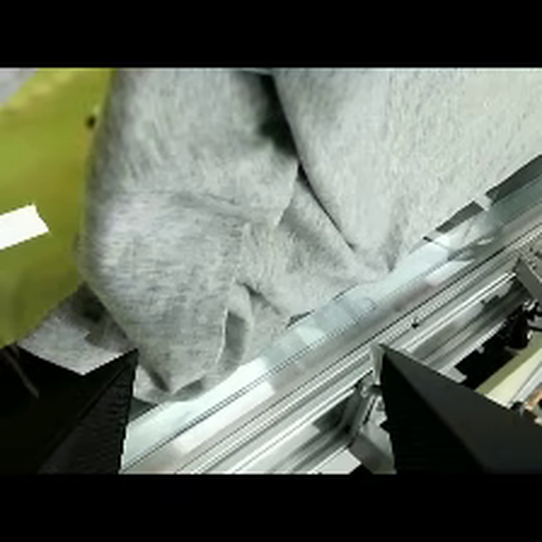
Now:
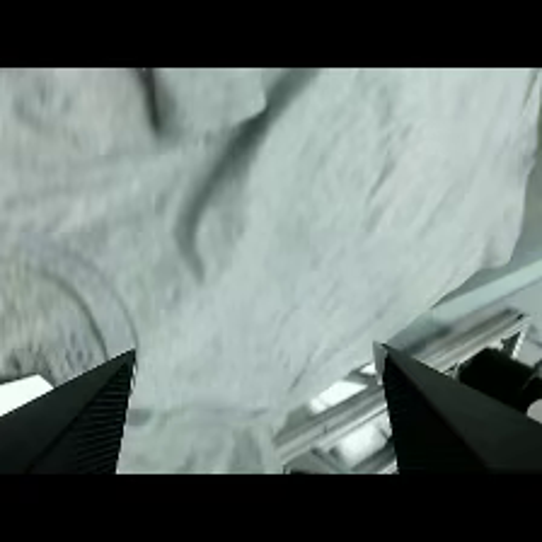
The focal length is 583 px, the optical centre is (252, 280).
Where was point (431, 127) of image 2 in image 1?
out of view
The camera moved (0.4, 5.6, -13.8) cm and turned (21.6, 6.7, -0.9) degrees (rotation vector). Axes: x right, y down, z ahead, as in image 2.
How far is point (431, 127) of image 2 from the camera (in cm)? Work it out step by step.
Same point in image 1: out of view, so can't triangulate
Estimated depth ≈ 46.3 cm
